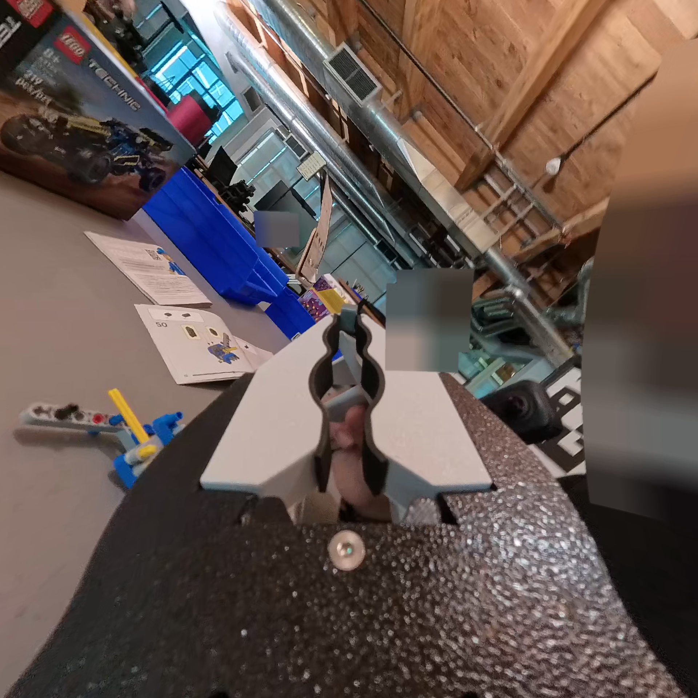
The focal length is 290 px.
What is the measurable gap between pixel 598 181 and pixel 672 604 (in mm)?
3788

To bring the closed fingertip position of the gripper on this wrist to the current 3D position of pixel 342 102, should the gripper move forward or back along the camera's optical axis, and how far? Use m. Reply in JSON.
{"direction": "forward", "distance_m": 3.502}

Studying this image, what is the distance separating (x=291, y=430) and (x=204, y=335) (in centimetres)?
28.5

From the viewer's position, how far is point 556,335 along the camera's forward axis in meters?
3.472

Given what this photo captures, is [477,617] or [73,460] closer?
[477,617]

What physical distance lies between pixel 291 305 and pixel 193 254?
30.9cm

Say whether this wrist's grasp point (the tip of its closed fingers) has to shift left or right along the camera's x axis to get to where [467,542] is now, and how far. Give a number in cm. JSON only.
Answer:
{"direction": "right", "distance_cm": 2.1}

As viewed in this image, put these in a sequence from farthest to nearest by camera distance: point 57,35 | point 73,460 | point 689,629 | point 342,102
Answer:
point 342,102, point 57,35, point 689,629, point 73,460

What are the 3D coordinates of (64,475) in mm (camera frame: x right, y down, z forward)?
(-135, 60, 139)

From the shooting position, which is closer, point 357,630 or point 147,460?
point 357,630

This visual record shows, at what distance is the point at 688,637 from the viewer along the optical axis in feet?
0.546

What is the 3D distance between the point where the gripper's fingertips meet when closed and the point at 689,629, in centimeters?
26.4

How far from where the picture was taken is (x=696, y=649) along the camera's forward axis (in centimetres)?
16.1

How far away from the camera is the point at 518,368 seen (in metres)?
4.581

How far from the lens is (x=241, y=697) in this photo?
3.6cm

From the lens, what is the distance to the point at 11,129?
0.815ft

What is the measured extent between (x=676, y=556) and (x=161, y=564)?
1.038ft

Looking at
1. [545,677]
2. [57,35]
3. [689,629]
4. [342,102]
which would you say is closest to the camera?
[545,677]

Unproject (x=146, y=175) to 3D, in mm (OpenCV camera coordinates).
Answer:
(-261, -224, 378)

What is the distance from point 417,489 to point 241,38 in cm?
741.6

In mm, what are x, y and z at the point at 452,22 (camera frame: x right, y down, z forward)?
(980, -3107, 2785)

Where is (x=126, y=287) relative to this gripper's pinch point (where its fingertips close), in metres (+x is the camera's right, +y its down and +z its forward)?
(-0.227, -0.048, 0.147)

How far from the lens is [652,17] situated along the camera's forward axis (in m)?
1.823

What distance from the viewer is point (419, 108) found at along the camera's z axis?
3963mm

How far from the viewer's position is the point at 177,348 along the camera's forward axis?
283mm

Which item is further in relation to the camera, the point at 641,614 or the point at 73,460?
the point at 641,614

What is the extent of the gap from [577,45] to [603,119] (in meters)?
0.571
